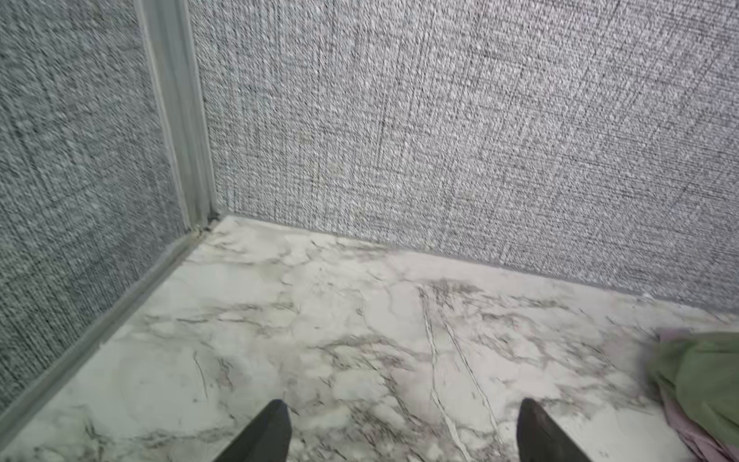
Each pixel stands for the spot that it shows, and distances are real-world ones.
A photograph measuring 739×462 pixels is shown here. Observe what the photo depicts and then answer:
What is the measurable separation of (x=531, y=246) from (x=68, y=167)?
652 mm

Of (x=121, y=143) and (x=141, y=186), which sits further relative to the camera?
(x=141, y=186)

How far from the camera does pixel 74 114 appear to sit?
1.203ft

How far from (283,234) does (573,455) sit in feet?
1.624

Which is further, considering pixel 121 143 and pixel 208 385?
pixel 121 143

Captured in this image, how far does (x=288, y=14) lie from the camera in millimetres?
432

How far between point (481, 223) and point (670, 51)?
0.329 metres

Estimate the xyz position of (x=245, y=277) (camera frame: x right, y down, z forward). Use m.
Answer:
(-0.165, 0.060, 0.443)

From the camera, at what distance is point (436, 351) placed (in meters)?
0.381

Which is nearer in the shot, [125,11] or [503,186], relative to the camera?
[125,11]

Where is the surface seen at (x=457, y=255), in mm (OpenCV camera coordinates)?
(159, 42, 541)

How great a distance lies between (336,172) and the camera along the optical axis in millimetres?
534

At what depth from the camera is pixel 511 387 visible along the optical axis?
13.83 inches

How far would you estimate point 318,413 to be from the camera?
310mm

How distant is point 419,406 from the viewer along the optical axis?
1.064 ft

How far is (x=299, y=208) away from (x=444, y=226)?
26.0cm

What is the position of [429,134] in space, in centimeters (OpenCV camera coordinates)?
(9.7, -13.8, 48.0)

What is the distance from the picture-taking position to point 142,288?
1.334 feet

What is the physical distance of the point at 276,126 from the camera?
0.510 m

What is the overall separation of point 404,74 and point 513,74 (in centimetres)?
15.2

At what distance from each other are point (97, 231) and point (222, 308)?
0.173 metres
